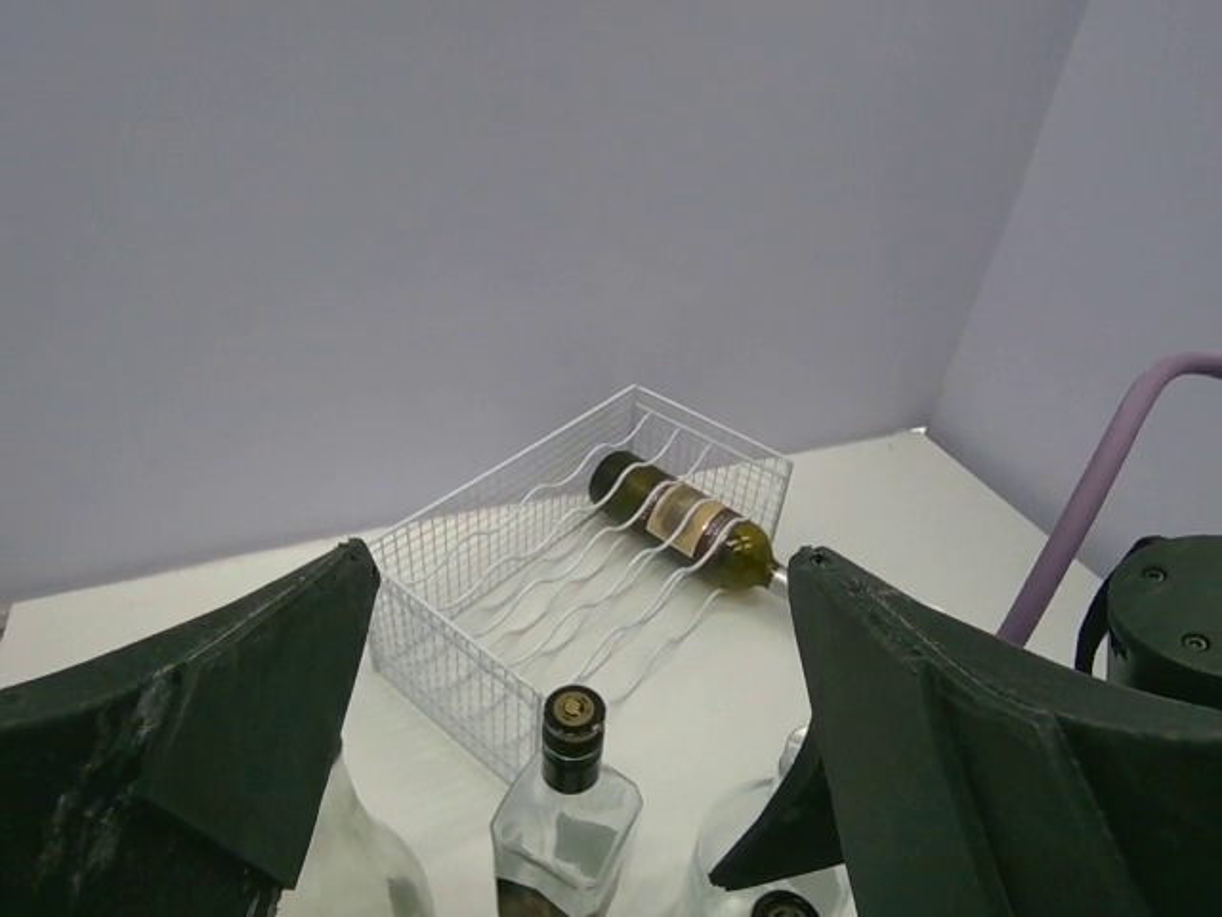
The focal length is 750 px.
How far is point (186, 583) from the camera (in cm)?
74.5
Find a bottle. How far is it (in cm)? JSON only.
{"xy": [566, 816], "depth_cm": 36.3}
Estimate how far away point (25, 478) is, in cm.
65.5
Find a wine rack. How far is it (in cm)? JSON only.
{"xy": [520, 593], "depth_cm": 76.2}
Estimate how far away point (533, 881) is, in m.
0.374
